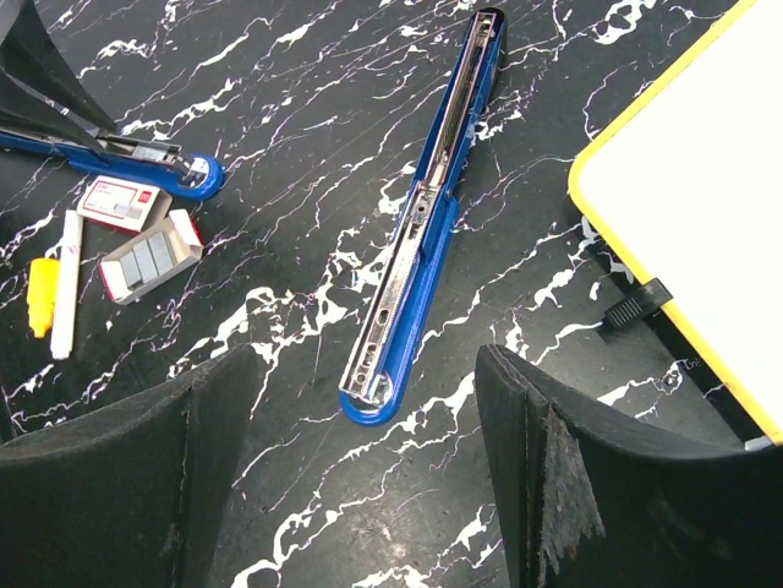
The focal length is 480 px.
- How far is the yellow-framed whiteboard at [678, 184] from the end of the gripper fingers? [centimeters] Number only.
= 18.8
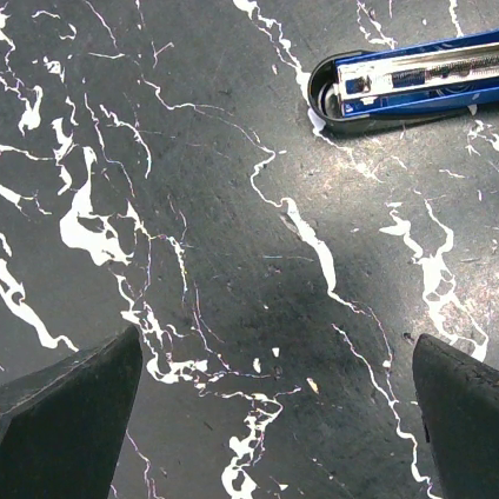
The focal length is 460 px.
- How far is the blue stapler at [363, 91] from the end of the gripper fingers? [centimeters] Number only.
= 10.6
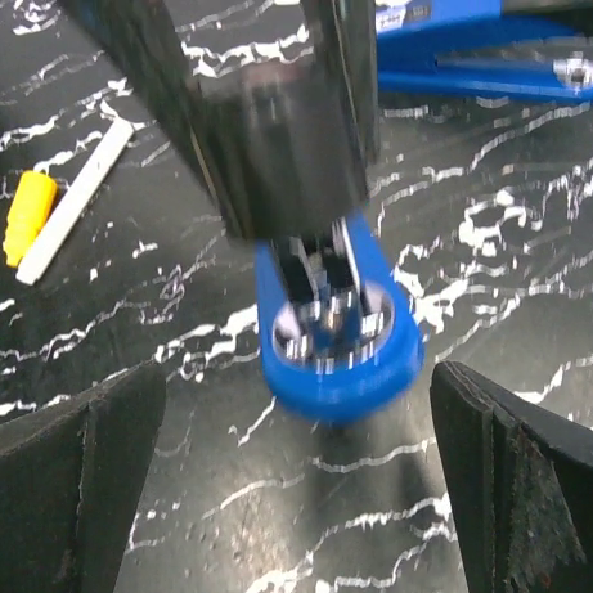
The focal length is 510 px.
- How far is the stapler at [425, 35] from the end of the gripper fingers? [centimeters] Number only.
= 23.4
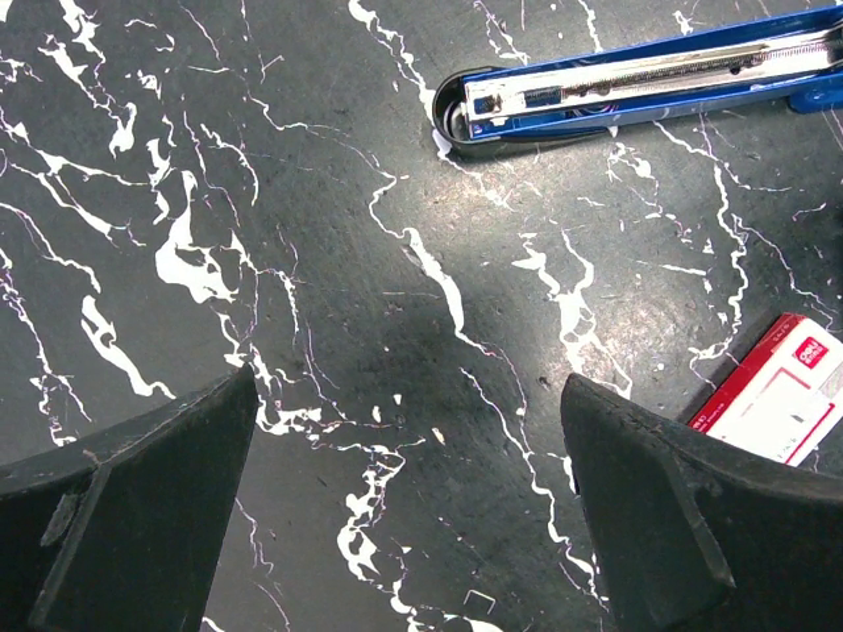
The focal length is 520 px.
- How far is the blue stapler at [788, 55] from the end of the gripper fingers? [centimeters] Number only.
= 17.6
